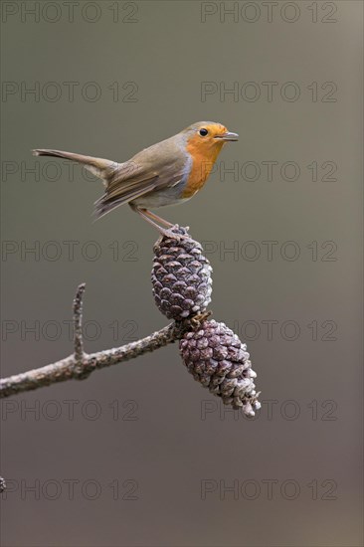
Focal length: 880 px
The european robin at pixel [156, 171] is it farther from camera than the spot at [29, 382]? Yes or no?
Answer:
yes
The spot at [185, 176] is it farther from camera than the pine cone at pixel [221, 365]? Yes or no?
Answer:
yes
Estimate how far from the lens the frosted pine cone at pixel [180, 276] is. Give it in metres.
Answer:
Its depth is about 0.495 m.
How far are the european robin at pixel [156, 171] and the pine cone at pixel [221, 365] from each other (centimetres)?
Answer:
Looks like 13.7 cm.
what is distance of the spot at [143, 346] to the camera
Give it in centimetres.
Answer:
The spot at [143, 346] sits about 49.1 cm away.
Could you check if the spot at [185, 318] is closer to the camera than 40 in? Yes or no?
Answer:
yes
